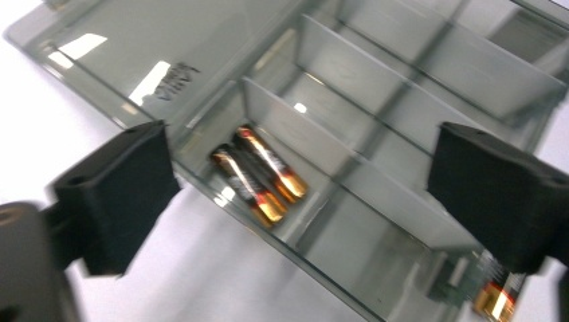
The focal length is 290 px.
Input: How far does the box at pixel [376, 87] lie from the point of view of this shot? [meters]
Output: 0.157 m
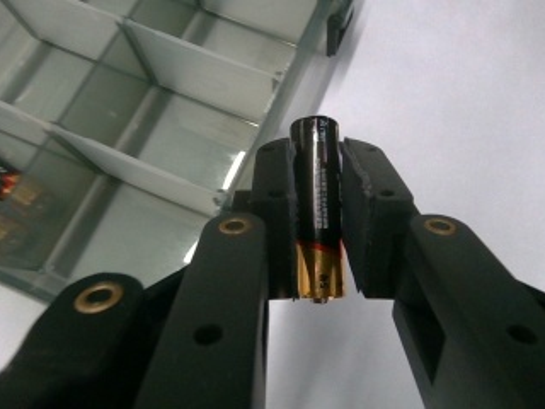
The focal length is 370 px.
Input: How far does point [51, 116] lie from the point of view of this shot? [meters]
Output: 0.175 m
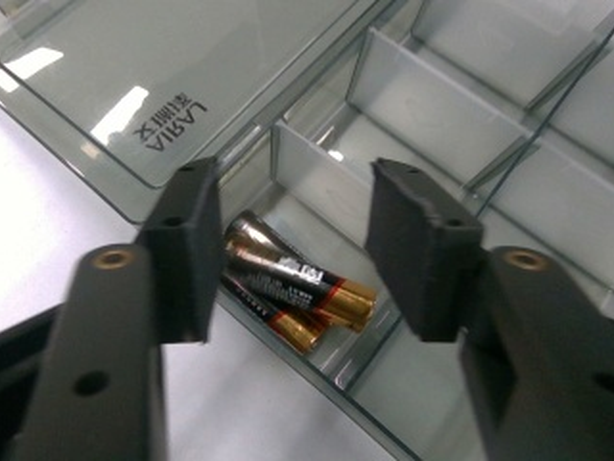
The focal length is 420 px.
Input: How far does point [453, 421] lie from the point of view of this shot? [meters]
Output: 0.144 m
